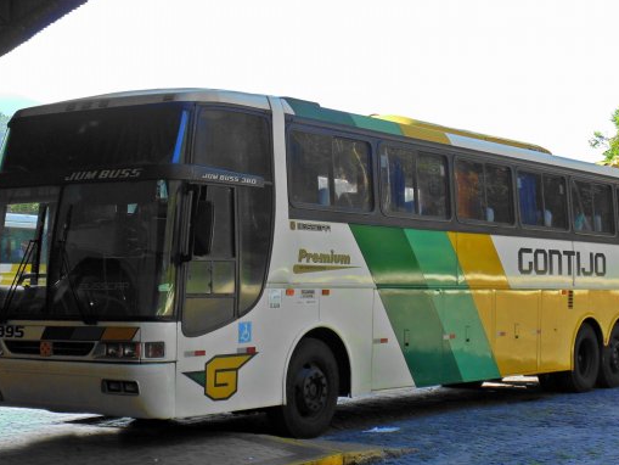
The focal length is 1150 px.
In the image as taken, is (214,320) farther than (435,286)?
No

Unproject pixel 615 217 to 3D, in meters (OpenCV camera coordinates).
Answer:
(5.12, -0.25, 19.13)

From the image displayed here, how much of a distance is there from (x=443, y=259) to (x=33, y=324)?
5.65 metres

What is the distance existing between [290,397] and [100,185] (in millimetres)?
2897

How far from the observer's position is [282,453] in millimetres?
10006

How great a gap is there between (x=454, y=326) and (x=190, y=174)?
5231mm

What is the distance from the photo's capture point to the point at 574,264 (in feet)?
57.7

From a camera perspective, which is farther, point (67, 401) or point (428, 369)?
point (428, 369)

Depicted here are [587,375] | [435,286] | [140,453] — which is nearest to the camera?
[140,453]

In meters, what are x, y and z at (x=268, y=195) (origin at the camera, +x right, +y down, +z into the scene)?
(-0.42, -0.37, 11.57)

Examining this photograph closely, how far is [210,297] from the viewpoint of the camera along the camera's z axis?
35.4 ft

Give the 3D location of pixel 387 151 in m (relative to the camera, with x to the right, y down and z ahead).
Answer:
(0.92, -0.96, 13.60)

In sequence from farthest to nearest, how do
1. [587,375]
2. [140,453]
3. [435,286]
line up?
[587,375], [435,286], [140,453]

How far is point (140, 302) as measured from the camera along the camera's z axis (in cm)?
1032

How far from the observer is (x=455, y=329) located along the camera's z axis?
14.6 meters

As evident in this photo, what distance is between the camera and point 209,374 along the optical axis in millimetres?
10735

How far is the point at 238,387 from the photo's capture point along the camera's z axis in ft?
36.3

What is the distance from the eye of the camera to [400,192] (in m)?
13.8

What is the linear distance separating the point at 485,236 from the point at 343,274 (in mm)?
3433

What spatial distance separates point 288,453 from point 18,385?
9.02 feet

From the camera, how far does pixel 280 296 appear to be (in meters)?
11.6

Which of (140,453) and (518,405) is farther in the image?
(518,405)

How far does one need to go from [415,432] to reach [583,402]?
4.47 m
